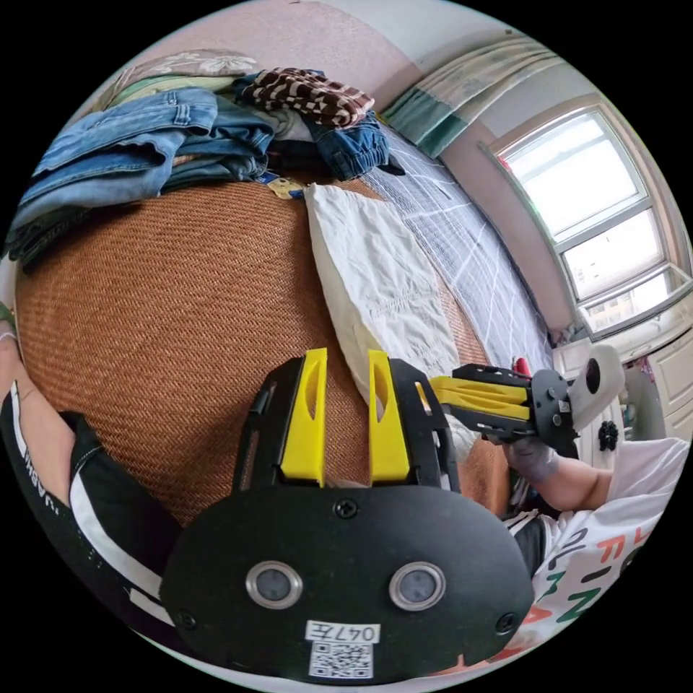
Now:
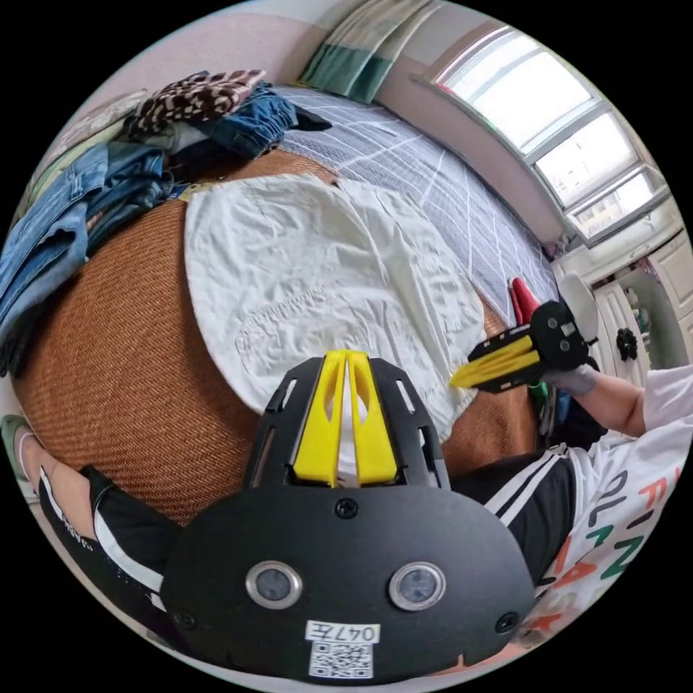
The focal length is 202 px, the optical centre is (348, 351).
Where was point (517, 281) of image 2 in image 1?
[521, 360]
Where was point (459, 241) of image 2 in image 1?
[482, 313]
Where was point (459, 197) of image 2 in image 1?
[489, 271]
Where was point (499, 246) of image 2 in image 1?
[512, 325]
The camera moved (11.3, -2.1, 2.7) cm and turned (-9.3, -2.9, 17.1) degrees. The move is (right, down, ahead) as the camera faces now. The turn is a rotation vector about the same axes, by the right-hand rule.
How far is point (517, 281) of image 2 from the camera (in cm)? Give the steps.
Match in image 1: (521, 360)
Lens distortion: too large to triangulate
Estimated depth ≈ 98.5 cm
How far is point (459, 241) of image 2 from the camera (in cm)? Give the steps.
Match in image 1: (482, 313)
Lens distortion: too large to triangulate
Estimated depth ≈ 83.5 cm
